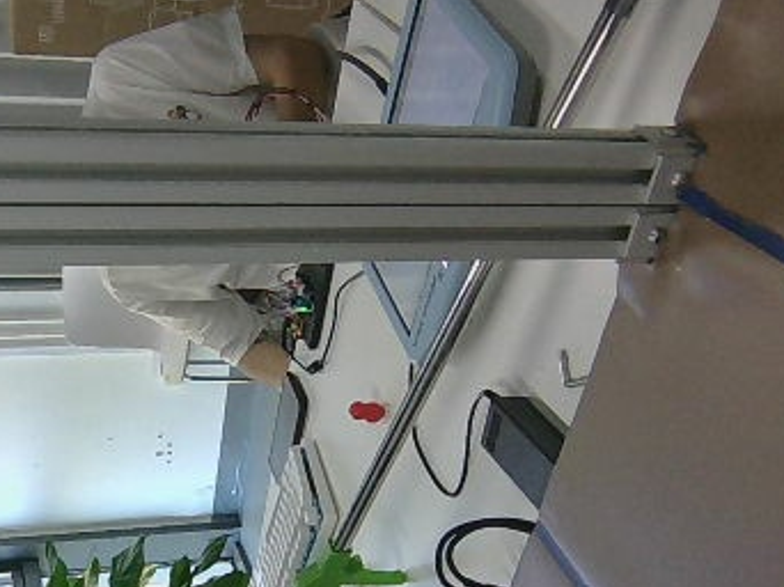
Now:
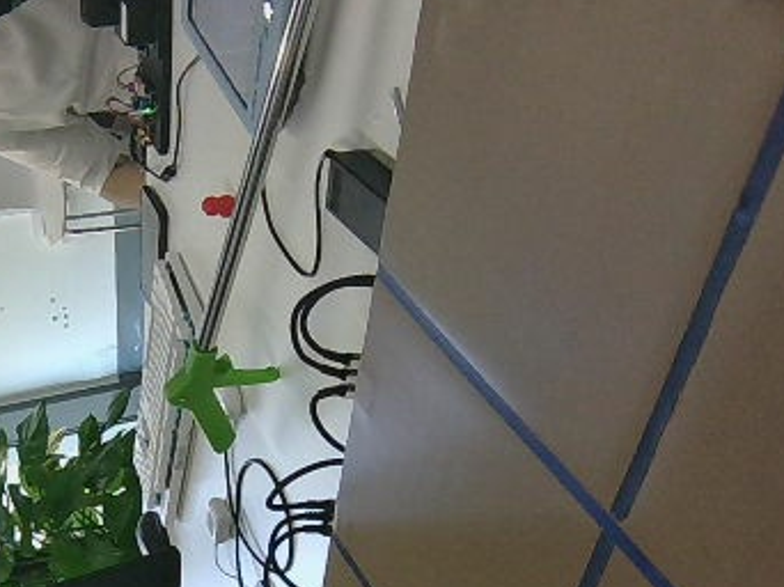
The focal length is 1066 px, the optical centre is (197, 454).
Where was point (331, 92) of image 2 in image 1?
[496, 337]
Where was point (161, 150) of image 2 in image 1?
[311, 345]
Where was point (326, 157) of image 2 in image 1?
[485, 395]
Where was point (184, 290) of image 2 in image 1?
[316, 478]
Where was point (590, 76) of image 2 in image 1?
[779, 415]
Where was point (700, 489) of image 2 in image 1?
out of view
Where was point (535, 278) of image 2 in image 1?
[703, 577]
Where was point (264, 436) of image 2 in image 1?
out of view
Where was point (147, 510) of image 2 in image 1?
out of view
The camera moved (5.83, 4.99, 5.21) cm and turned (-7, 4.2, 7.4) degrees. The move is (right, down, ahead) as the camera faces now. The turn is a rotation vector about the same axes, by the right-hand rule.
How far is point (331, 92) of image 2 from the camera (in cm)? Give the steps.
Match in image 1: (496, 337)
Lens distortion: small
Corrected for the turn = (496, 337) rotated by (7, -4.2, -7.4) degrees = (393, 173)
Parallax in y = 173 − 92 = 81 px
Pixels from centre = 173 − 454 = -281 px
Depth = (focal length × move down − pixels from centre × move ahead) ÷ parallax = (1066 × 4.99 − (-281) × 5.21) ÷ 81 = (5319.34 − (-1464.01)) ÷ 81 = 6783.35 ÷ 81 = 83.7 cm
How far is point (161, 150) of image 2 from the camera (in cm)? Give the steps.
Match in image 1: (311, 345)
Lens distortion: small
Corrected for the turn = (311, 345) rotated by (7, -4.2, -7.4) degrees = (210, 203)
Parallax in y = 203 − 150 = 53 px
Pixels from centre = 203 − 454 = -251 px
Depth = (focal length × move down − pixels from centre × move ahead) ÷ parallax = (1066 × 4.99 − (-251) × 5.21) ÷ 53 = (5319.34 − (-1307.71)) ÷ 53 = 6627.05 ÷ 53 = 125.0 cm
